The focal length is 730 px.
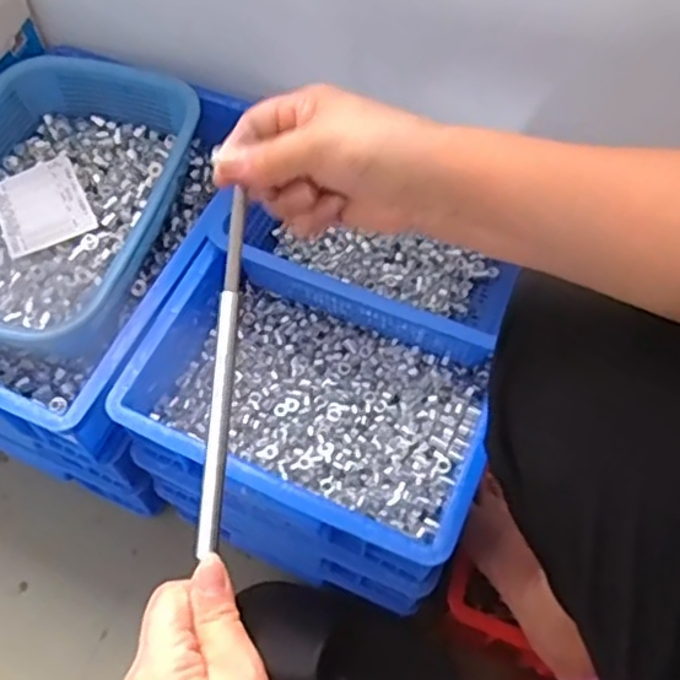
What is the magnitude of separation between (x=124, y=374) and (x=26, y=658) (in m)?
0.396

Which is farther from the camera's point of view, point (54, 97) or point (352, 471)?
point (54, 97)

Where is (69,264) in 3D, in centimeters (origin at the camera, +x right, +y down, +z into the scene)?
(-26.8, -7.4, 70.5)

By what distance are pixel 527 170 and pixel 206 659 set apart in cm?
28.3

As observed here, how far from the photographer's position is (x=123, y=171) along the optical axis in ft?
2.551

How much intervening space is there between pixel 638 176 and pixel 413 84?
0.443m

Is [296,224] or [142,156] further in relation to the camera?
[142,156]

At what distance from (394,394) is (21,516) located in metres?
0.496

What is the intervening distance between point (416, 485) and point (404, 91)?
41.0cm

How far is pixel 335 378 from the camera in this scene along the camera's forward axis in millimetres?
724

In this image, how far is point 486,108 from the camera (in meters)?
0.755

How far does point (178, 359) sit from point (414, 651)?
40.0 centimetres

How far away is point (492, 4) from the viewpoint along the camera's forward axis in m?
0.649

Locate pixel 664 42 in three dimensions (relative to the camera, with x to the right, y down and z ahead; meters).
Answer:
(0.281, -0.258, 0.635)

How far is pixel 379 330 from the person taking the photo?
726 mm

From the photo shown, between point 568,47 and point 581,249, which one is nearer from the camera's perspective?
point 581,249

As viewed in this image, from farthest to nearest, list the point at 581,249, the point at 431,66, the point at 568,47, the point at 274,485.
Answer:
the point at 431,66 > the point at 568,47 > the point at 274,485 > the point at 581,249

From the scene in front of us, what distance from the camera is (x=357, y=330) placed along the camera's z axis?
737mm

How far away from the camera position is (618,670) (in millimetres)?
476

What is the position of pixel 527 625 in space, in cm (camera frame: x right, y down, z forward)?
(16.1, 24.7, 67.1)

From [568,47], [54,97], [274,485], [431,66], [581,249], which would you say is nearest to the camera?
[581,249]

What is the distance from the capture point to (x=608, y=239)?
0.371 meters

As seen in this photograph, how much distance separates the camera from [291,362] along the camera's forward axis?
72.7 cm
